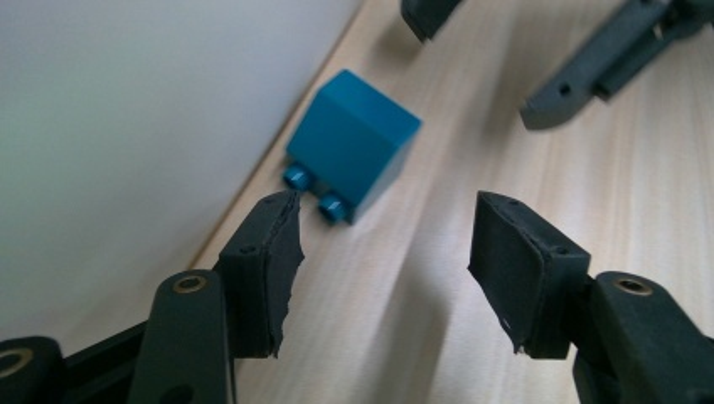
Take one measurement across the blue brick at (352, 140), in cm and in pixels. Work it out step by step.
True span ≈ 3.7 cm
Opposite edges: (316, 193), (384, 94)
Span in the image = √((384 - 316)² + (193 - 94)²) = 120 px
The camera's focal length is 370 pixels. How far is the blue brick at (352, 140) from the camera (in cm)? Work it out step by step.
Distance = focal length · true span / span in the image = 370 · 3.7 / 120 = 11.4 cm
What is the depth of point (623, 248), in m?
0.135
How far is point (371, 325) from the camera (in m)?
0.113
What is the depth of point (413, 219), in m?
0.131
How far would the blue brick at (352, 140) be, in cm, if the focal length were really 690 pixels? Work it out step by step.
Distance = focal length · true span / span in the image = 690 · 3.7 / 120 = 21.3 cm
